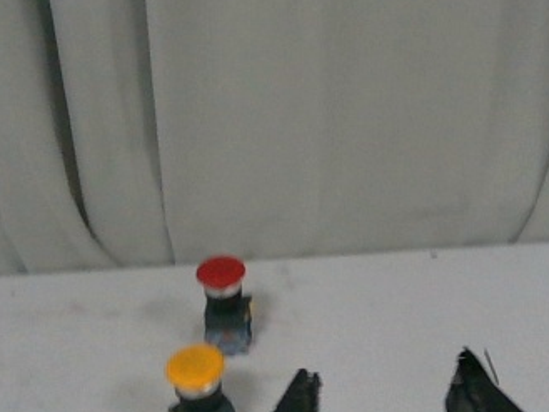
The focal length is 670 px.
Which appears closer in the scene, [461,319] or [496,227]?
[461,319]

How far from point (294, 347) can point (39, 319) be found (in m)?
0.230

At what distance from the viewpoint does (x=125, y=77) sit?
0.517m

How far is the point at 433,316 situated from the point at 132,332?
0.257 m

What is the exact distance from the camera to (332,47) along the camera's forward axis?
503 millimetres

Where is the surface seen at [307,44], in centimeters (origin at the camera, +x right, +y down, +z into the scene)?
(2.5, -12.0, 49.9)

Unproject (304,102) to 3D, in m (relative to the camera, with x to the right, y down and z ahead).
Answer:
(0.024, -0.081, 0.527)

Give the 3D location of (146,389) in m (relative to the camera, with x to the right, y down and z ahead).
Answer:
(-0.098, 0.141, 0.509)

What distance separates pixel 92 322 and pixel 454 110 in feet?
1.170

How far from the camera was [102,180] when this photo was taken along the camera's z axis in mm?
570

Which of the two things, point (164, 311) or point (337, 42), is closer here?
point (337, 42)

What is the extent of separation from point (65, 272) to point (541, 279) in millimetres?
448

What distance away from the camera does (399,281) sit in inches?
23.95

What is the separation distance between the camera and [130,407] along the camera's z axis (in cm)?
49.5

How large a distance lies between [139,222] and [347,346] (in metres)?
0.218

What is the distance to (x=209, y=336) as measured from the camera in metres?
0.525

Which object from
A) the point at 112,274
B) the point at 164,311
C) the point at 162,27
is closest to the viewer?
the point at 162,27

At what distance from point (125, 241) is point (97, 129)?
0.124m

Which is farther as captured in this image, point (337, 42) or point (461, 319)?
point (461, 319)

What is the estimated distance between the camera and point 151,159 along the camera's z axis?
56.1cm

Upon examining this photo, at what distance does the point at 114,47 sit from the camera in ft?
1.647

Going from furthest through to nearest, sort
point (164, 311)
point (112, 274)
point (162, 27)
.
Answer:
1. point (112, 274)
2. point (164, 311)
3. point (162, 27)

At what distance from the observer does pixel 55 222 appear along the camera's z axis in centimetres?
59.8
